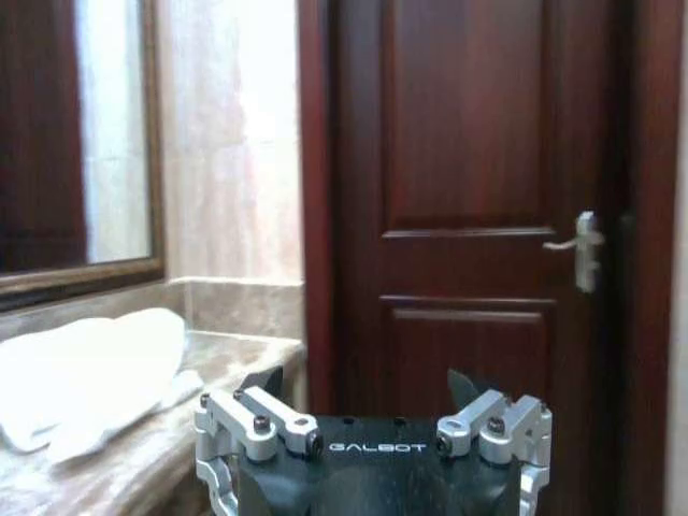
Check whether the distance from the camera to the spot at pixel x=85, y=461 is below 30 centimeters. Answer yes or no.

No

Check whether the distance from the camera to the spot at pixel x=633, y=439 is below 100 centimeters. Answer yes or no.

Yes

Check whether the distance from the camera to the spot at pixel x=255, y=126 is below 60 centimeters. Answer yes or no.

No

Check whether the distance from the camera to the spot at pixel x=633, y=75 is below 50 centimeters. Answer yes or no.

No

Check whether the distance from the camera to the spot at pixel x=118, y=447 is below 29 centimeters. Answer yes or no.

No

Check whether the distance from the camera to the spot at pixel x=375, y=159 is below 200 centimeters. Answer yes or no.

Yes

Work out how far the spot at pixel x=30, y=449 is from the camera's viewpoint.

49 centimeters

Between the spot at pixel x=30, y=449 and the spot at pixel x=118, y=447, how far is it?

12 centimeters

